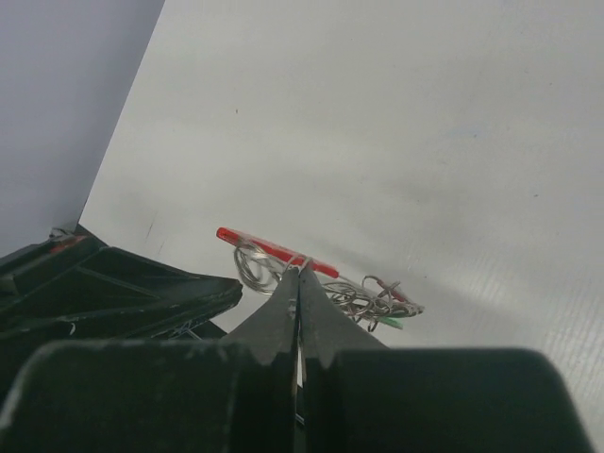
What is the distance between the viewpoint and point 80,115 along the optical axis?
0.70m

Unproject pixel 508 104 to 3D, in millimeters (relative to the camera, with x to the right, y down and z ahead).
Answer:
(187, -116, 332)

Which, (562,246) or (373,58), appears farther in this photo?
(373,58)

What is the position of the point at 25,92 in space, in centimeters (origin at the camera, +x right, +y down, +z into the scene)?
(-47.6, -23.8, 62.7)

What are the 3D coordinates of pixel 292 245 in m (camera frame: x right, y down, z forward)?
(-0.013, 0.017, 0.428)

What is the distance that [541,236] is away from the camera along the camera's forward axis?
0.30 metres

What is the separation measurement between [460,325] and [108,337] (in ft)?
0.91

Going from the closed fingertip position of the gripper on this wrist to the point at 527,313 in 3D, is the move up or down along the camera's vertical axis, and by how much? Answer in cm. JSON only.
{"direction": "down", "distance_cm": 4.9}

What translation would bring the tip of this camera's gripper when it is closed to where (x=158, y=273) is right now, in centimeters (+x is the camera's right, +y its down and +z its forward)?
(-7.6, 0.5, 4.6)

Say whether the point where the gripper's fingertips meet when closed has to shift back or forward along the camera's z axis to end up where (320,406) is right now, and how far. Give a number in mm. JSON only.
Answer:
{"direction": "back", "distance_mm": 98}

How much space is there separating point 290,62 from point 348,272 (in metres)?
0.29

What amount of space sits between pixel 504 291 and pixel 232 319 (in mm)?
305

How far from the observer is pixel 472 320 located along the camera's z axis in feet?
1.04

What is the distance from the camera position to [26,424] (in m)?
0.03

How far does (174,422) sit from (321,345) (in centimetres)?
4.7

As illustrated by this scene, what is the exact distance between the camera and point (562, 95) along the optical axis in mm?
311

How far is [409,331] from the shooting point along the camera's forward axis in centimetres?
34.2

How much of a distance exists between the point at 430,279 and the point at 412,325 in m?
0.04

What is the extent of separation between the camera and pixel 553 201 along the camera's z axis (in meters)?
0.30

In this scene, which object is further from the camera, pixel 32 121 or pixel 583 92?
pixel 32 121

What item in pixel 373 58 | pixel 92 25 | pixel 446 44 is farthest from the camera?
pixel 92 25

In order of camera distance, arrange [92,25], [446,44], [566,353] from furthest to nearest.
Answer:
[92,25], [446,44], [566,353]

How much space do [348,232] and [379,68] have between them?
0.19 metres

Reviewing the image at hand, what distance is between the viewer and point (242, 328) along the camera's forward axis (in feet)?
0.28

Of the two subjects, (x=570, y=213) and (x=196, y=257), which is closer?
(x=570, y=213)

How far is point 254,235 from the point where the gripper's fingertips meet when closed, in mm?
316

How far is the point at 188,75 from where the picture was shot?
595 millimetres
